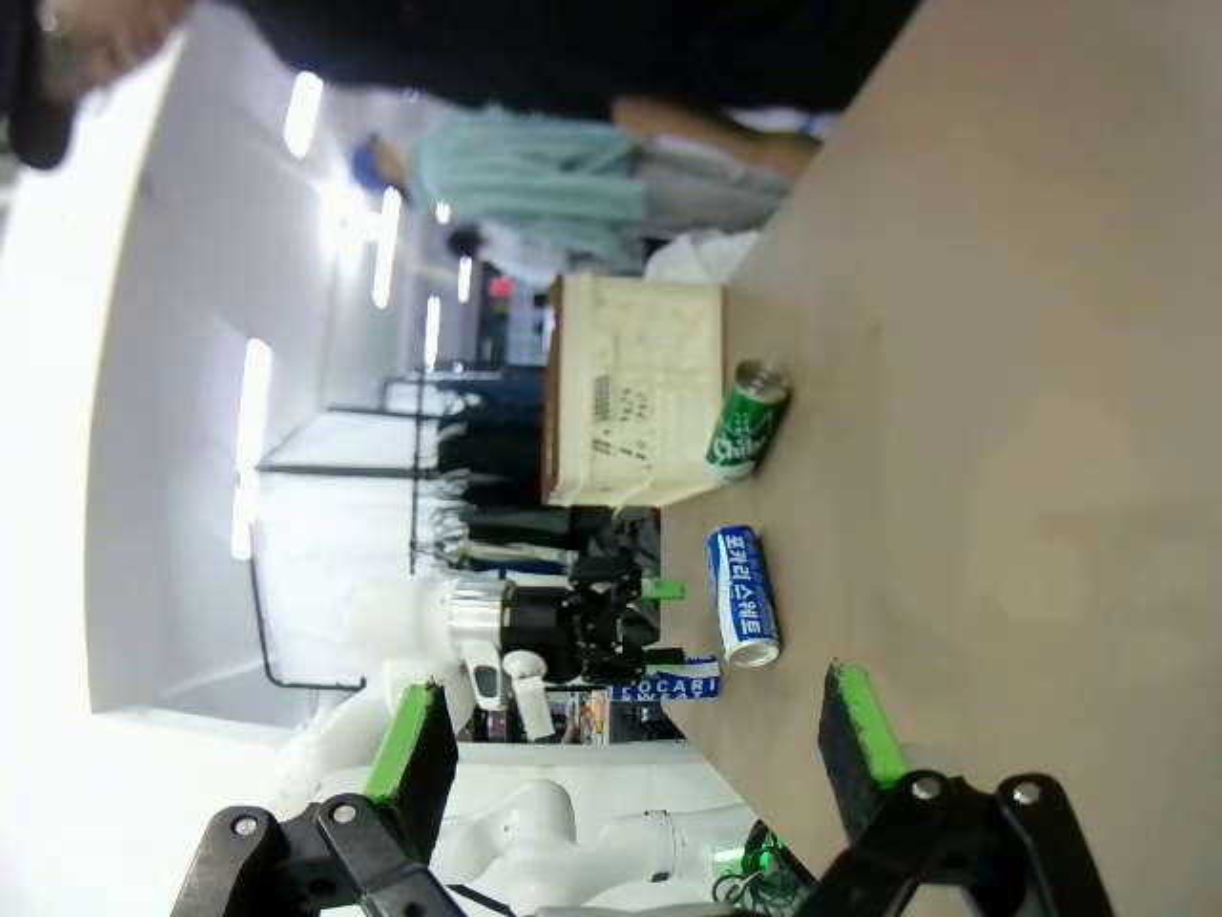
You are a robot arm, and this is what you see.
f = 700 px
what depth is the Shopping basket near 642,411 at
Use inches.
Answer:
32.0 in.
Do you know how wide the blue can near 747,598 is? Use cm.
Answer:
5.4 cm.
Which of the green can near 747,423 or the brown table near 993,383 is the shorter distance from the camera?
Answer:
The brown table.
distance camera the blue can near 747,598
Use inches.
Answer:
24.5 in.
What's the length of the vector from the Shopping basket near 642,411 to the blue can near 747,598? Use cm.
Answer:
28.1 cm.
